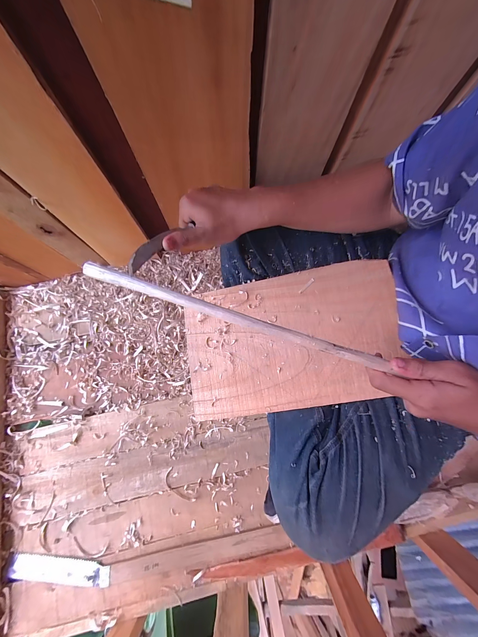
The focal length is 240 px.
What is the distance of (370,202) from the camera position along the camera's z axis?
30.7 cm

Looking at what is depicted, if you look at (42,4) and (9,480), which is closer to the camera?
(42,4)

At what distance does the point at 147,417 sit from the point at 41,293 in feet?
1.264

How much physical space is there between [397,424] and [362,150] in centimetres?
43.9

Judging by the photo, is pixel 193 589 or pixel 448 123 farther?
pixel 193 589

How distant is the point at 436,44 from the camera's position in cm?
27.7

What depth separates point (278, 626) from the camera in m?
1.261

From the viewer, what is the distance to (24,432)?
0.497 m

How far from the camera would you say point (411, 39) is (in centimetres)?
26.5

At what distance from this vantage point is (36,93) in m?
0.237

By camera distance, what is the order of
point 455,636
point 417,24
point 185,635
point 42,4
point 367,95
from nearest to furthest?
point 42,4 → point 417,24 → point 367,95 → point 185,635 → point 455,636

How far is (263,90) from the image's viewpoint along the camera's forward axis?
287 mm

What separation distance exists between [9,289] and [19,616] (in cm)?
63.7

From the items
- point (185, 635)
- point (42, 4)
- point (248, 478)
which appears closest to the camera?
point (42, 4)

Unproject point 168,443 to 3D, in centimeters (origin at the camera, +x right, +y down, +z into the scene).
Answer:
(-15.0, 26.8, 50.4)

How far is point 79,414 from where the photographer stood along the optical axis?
0.509 metres

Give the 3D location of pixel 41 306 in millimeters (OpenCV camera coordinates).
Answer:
(-460, -29, 548)

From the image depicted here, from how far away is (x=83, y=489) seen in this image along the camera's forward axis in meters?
0.476

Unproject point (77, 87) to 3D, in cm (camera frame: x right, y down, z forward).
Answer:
(-17.2, -24.7, 25.2)

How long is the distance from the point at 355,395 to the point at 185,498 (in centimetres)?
40.6

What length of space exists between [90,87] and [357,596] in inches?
31.67

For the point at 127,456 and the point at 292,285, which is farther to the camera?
the point at 127,456

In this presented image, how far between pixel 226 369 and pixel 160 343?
23.3 cm
